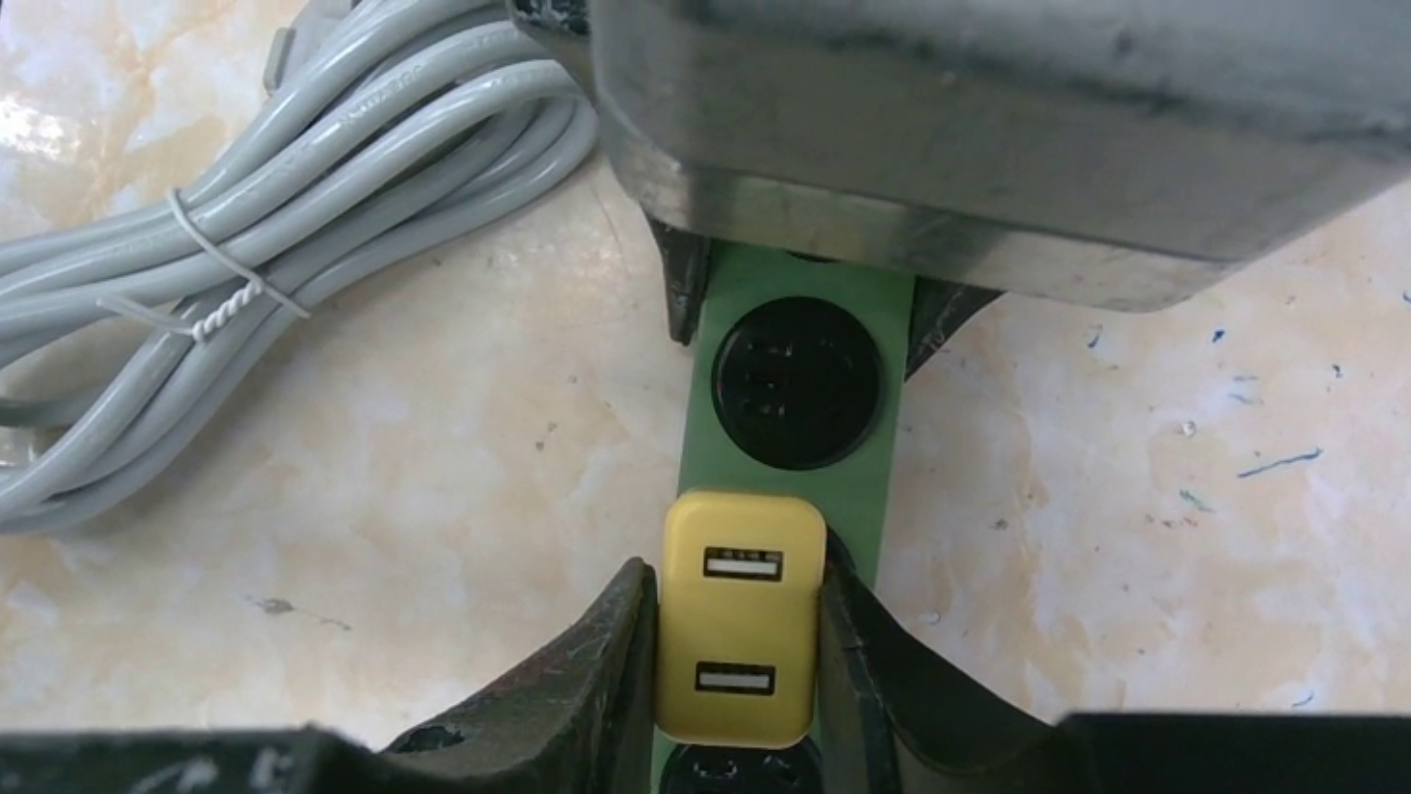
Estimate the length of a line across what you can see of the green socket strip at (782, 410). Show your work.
Actual span ≈ 4.4 cm
Endpoints: (690, 398), (895, 426)
Apparent span = √((895 - 690)² + (426 - 398)²) = 207 px
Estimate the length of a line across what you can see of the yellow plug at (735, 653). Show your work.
Actual span ≈ 4.0 cm
Endpoints: (729, 744), (747, 494)
Apparent span = √((747 - 729)² + (744 - 494)²) = 251 px
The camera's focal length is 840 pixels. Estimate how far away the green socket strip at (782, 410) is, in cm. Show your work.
Distance = focal length × actual span / apparent span = 840 × 4.4 / 207 = 17.9 cm
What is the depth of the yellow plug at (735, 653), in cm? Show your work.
Distance = focal length × actual span / apparent span = 840 × 4.0 / 251 = 13.4 cm
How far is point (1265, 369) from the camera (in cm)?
22.0
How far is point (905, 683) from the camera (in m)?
0.092
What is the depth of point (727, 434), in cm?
17.7
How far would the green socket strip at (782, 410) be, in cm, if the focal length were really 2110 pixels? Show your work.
Distance = focal length × actual span / apparent span = 2110 × 4.4 / 207 = 44.9 cm
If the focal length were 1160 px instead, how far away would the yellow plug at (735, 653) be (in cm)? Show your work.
Distance = focal length × actual span / apparent span = 1160 × 4.0 / 251 = 18.5 cm
